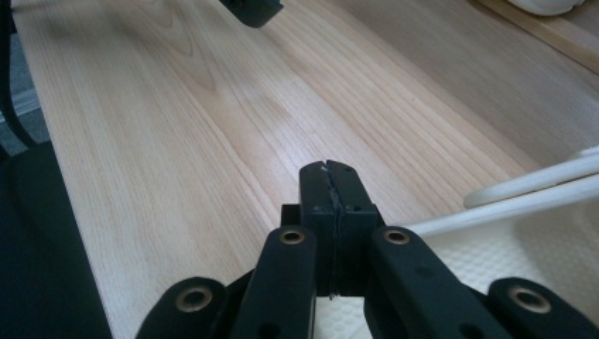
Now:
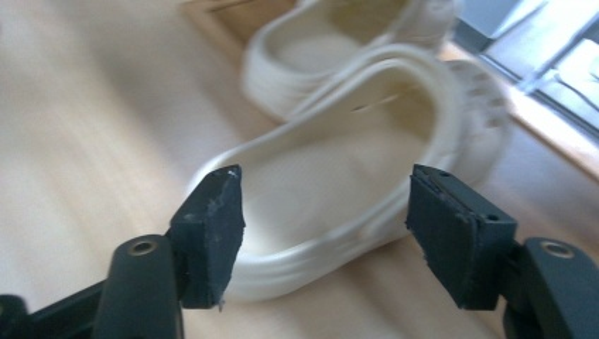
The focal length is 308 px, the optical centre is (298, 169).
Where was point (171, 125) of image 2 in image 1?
[389, 21]
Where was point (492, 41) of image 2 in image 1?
out of view
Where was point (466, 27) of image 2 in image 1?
out of view
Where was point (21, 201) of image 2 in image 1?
[277, 80]
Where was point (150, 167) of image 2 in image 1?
[383, 56]
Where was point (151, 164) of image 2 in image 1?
[383, 54]
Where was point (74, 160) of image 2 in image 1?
[310, 49]
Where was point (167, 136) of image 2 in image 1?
[389, 31]
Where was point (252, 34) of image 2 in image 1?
out of view
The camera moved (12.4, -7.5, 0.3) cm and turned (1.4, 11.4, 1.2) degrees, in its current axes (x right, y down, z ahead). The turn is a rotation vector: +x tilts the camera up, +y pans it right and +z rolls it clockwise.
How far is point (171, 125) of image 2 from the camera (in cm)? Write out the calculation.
Match in image 1: (389, 21)
Lens distortion: small
Without the rotation = (389, 21) rotated by (-1.4, -11.4, -1.2) degrees = (322, 34)
Disparity in x = 322 - 171 = 151 px
Pixels from centre = 322 - 298 = 24 px
Depth = (focal length × move right - pixels from centre × move ahead) / disparity = (308 × 12.4 - 24 × 0.3) / 151 = (3819.2 - 7.2) / 151 = 3812 / 151 = 25.2 cm
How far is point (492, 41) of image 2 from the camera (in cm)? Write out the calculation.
Match in image 1: out of view, so can't triangulate
Depth ≈ 143.5 cm
